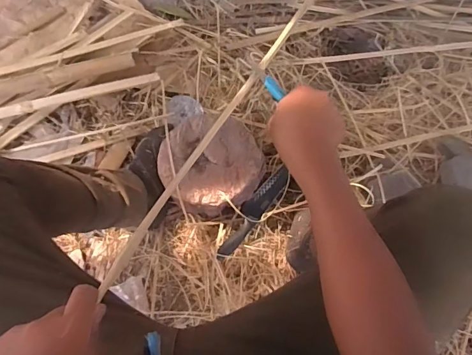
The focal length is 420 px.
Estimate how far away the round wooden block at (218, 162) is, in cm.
89.3
